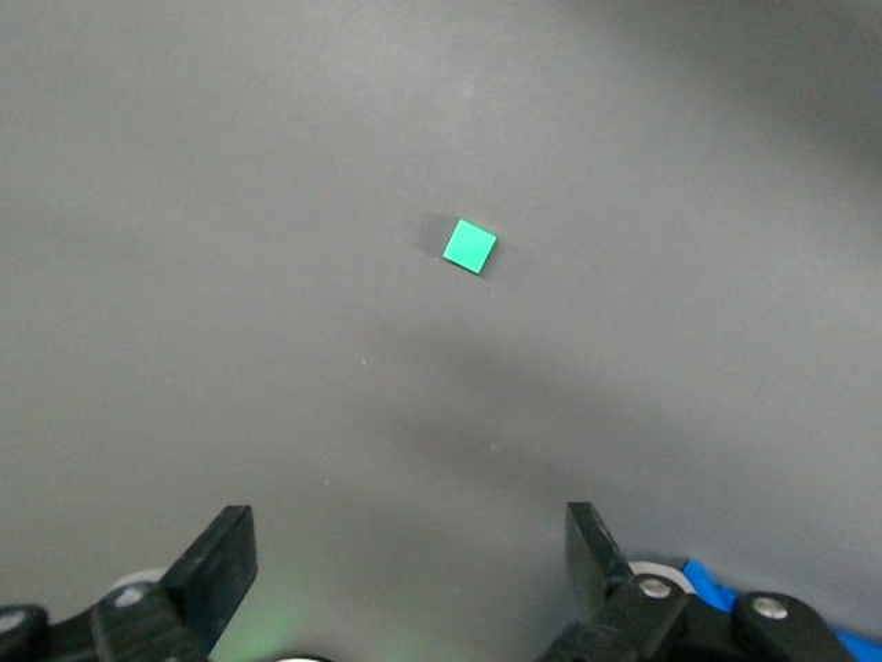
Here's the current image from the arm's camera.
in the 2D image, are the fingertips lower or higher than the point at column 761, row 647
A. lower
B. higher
B. higher
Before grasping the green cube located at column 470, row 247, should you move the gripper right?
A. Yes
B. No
A. Yes
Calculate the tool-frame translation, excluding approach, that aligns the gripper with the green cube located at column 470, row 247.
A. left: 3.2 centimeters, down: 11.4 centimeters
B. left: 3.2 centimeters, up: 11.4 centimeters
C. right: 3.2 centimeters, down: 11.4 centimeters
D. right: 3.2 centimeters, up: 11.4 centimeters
D. right: 3.2 centimeters, up: 11.4 centimeters
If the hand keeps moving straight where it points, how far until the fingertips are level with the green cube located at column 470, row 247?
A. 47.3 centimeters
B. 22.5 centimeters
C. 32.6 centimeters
C. 32.6 centimeters
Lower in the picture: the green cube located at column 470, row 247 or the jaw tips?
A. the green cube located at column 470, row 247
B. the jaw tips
B. the jaw tips
